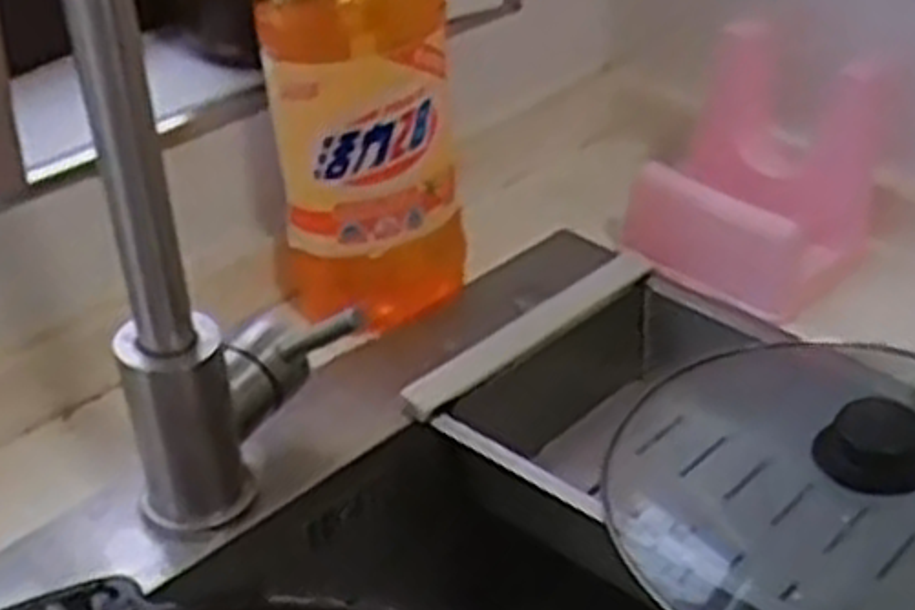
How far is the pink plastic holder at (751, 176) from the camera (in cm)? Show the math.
Endpoints: (880, 63), (775, 322)
True size ≈ 17.8 cm
Size in the image = √((880 − 775)² + (322 − 63)²) = 279 px
Focal length ≈ 1220 px
Depth = focal length × true size / size in the image = 1220 × 17.8 / 279 = 77.8 cm
